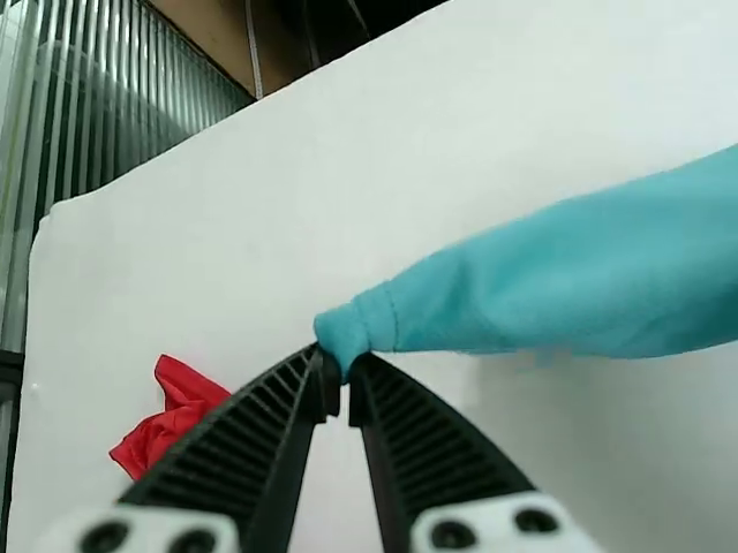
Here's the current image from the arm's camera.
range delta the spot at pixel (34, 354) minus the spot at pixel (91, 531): 0.475 meters
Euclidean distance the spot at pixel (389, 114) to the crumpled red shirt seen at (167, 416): 0.313 meters
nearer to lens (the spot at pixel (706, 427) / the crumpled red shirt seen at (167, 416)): The spot at pixel (706, 427)
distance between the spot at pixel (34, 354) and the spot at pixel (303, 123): 0.370 meters
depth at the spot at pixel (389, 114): 0.461 meters
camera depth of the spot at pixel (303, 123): 0.501 meters
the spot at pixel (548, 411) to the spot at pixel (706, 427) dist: 0.084 meters
